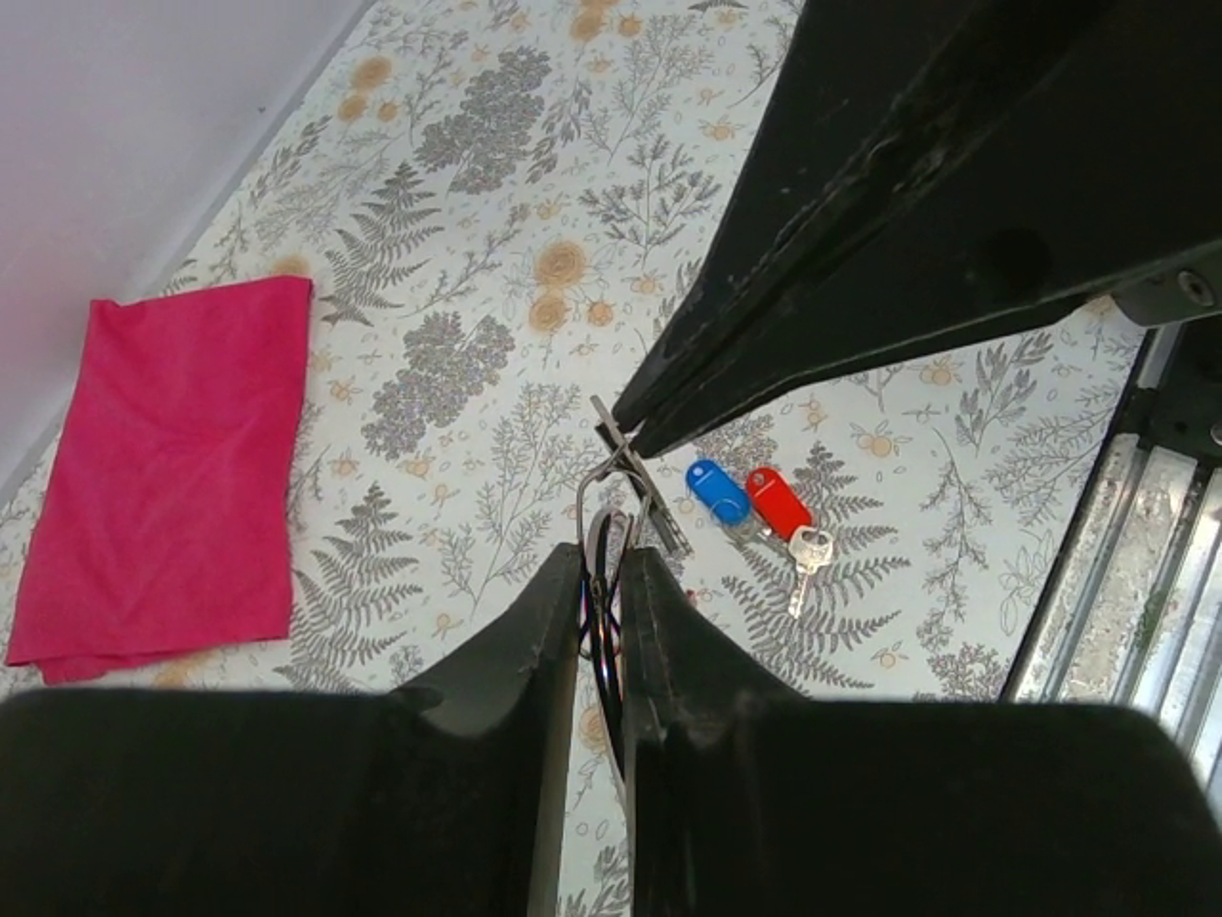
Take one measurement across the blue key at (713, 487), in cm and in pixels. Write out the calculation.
Real size ≈ 4.7 cm
Endpoints: (692, 466), (745, 519)
Size in the image = sqrt((745 - 692)^2 + (519 - 466)^2) = 75 px
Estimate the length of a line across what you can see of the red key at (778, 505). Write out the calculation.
Real size ≈ 4.2 cm
Endpoints: (751, 472), (797, 528)
Size in the image = sqrt((797 - 751)^2 + (528 - 472)^2) = 72 px
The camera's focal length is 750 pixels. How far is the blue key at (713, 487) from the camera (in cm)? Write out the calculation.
Distance from the camera = focal length * real size / size in the image = 750 * 4.7 / 75 = 47.0 cm
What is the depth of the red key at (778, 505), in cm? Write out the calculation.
Distance from the camera = focal length * real size / size in the image = 750 * 4.2 / 72 = 43.8 cm
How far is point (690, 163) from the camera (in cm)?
55.0
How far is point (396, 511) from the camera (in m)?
0.507
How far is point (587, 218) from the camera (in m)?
0.554
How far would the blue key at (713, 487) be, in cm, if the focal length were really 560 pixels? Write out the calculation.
Distance from the camera = focal length * real size / size in the image = 560 * 4.7 / 75 = 35.1 cm
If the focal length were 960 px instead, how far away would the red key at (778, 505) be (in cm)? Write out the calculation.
Distance from the camera = focal length * real size / size in the image = 960 * 4.2 / 72 = 56.0 cm
